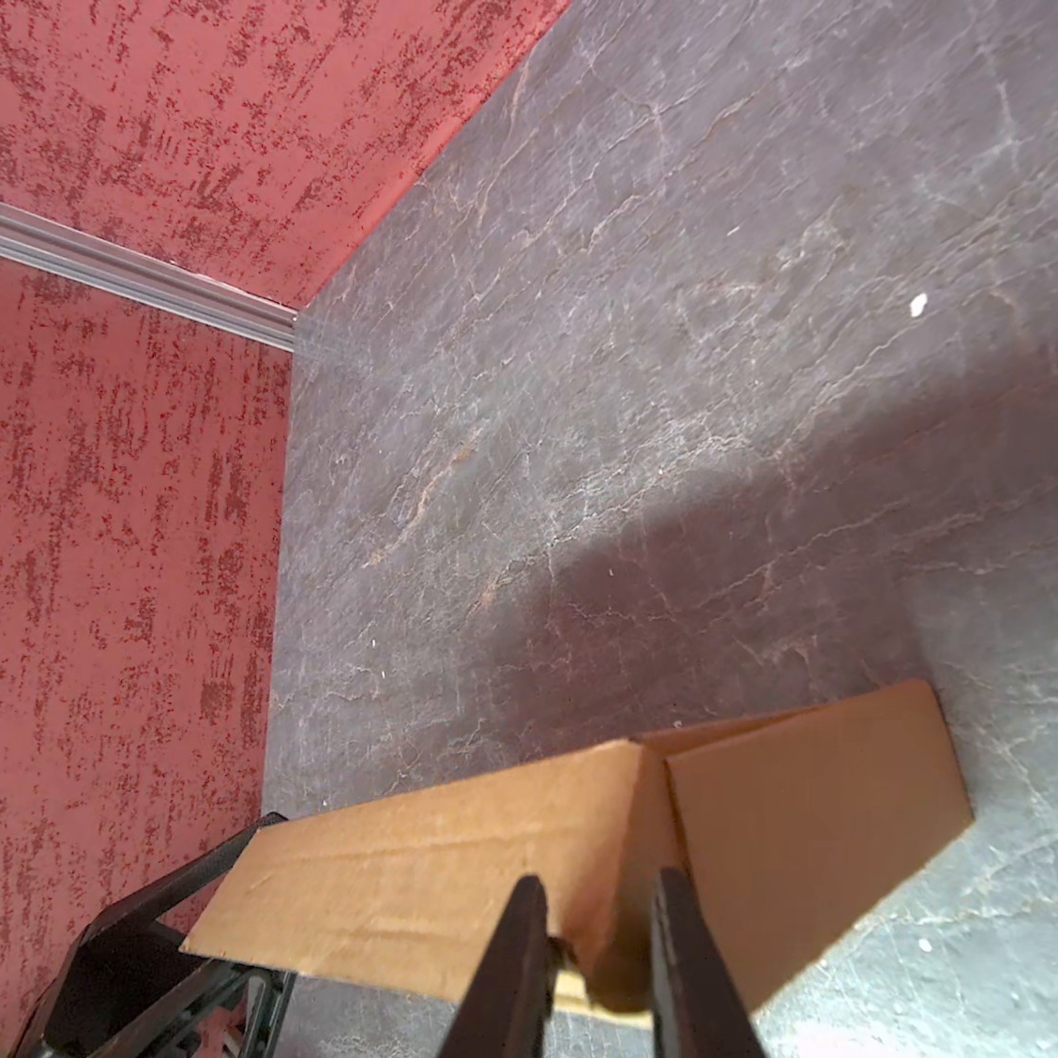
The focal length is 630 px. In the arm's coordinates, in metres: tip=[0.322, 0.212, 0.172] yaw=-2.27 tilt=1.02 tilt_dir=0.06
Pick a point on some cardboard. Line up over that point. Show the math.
Cardboard: pixel (800, 807)
Where the gripper would land: (597, 903)
Offset right in the picture: about 0.003 m
Offset up in the picture: about 0.007 m
Picture right, in the arm's axes = (cos(yaw), sin(yaw)) = (cos(-2.27), sin(-2.27)) = (-0.644, -0.765)
Picture up, in the arm's axes = (-sin(yaw), cos(yaw)) = (0.765, -0.644)
Move = offset right * picture right + offset up * picture up = 0.003 * (-0.644, -0.765) + 0.007 * (0.765, -0.644) = (0.003, -0.007) m
Target = tip + move = (0.322, 0.212) + (0.003, -0.007) = (0.325, 0.205) m
Length of the move = sqrt(0.003^2 + (-0.007)^2) = 0.008 m
Already lined up (within 0.02 m)? 0.008 < 0.02, so yes
